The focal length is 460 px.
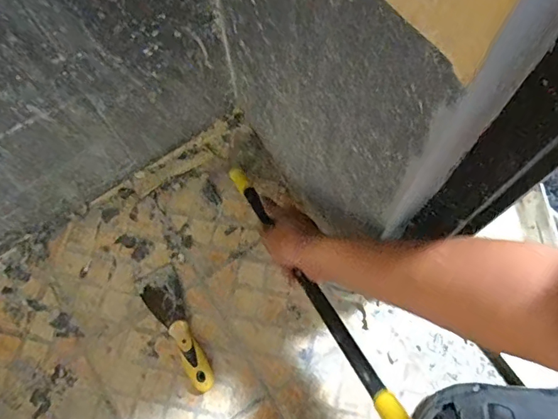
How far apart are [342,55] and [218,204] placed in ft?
1.418

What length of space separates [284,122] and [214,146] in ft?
0.697

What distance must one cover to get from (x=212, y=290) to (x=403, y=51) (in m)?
0.508

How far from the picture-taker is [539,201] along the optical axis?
663mm

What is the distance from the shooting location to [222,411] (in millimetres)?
655

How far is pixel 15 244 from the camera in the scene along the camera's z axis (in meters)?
0.733

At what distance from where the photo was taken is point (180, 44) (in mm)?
595

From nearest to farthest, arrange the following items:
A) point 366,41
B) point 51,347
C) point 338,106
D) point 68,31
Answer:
1. point 366,41
2. point 338,106
3. point 68,31
4. point 51,347

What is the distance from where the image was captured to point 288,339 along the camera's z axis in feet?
2.245

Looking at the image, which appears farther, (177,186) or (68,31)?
(177,186)

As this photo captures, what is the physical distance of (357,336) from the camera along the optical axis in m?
0.683

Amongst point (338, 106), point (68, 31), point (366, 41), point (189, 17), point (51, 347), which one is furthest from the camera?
point (51, 347)

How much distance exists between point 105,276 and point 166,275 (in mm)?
97

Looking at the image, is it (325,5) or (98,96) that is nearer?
(325,5)

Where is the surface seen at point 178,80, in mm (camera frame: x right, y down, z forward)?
(-143, -183, 650)

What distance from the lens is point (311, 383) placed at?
665 millimetres

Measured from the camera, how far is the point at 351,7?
0.315 meters

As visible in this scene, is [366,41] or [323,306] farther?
[323,306]

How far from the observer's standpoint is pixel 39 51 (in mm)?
486

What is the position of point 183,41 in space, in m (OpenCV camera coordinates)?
(-0.124, -0.218, 0.593)

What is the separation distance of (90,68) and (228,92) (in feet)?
0.802

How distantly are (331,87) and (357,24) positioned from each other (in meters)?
0.098

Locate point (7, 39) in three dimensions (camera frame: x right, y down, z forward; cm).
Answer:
(-26.9, -16.9, 45.4)
